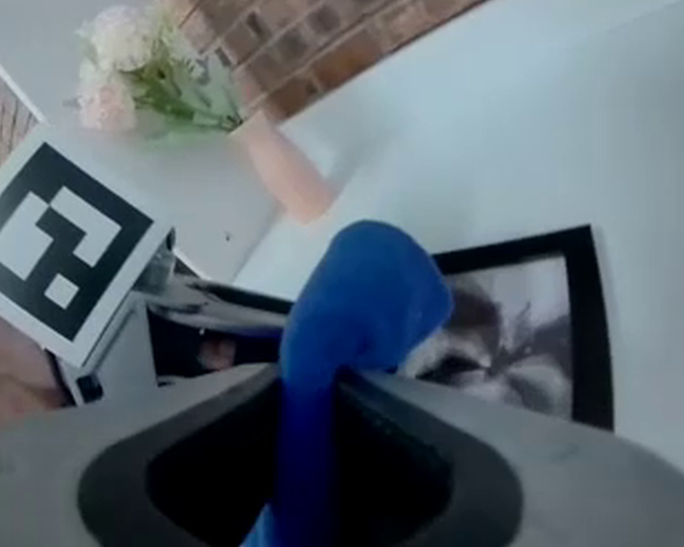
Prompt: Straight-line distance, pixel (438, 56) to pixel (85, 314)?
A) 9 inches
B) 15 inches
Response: B)

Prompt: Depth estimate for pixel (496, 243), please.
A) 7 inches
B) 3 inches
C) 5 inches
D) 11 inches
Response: A)

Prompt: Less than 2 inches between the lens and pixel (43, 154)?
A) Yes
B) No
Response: B)

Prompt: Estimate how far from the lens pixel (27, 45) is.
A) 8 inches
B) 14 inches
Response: A)

